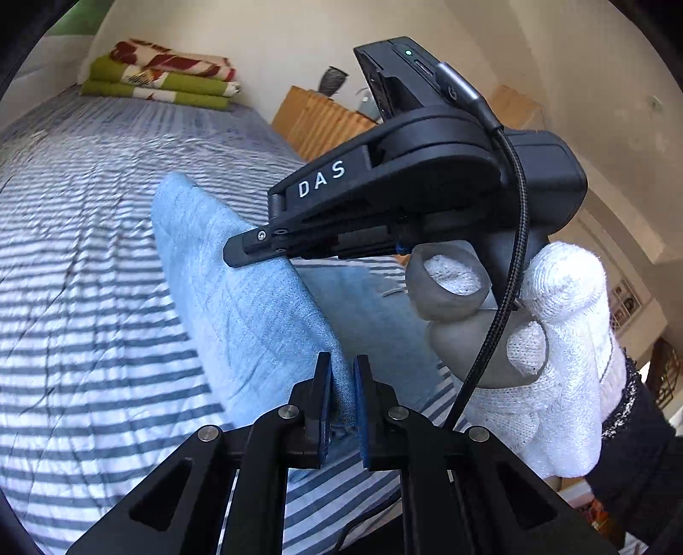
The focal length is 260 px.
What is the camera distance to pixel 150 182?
409mm

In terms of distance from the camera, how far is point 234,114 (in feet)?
3.77

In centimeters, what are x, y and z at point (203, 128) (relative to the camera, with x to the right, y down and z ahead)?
(-52.8, -63.0, 79.2)

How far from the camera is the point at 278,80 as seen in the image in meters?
1.33

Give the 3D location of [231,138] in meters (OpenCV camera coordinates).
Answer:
(-0.406, -0.567, 0.818)

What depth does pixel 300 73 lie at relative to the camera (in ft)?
4.36

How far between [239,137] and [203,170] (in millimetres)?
447

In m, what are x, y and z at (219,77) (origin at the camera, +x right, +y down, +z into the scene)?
(-0.701, -1.238, 1.048)

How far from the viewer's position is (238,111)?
126.2cm

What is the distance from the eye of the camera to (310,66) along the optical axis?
51.41 inches

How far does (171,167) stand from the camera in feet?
1.59

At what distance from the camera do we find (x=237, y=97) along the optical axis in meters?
1.32

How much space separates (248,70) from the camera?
119.3 centimetres
